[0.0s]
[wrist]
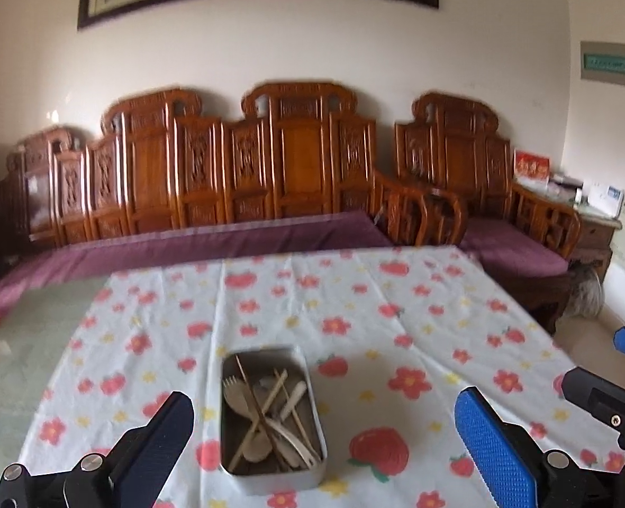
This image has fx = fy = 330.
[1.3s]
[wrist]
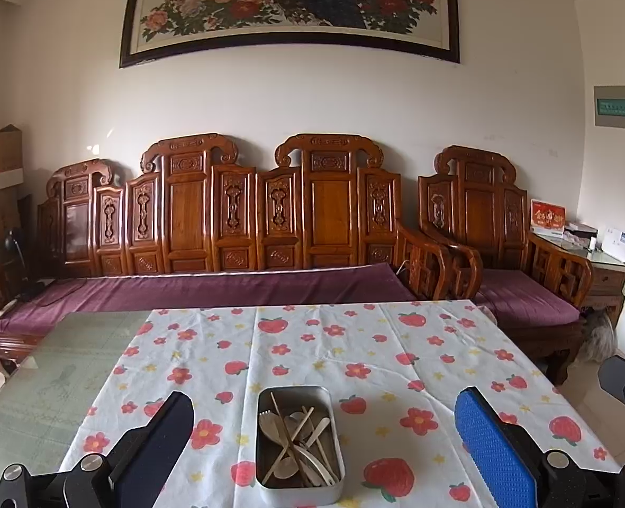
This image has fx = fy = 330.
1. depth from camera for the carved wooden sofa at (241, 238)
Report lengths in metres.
1.53 metres
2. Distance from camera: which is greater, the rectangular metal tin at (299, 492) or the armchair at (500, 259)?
the armchair
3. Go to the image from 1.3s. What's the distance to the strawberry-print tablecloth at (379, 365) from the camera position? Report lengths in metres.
0.66 metres
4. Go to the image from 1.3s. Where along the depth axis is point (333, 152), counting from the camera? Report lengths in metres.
1.52 metres
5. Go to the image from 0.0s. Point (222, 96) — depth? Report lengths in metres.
1.35 metres
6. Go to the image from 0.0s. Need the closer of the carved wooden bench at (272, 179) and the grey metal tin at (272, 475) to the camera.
the grey metal tin
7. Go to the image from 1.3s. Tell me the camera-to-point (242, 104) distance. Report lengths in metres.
1.48 metres
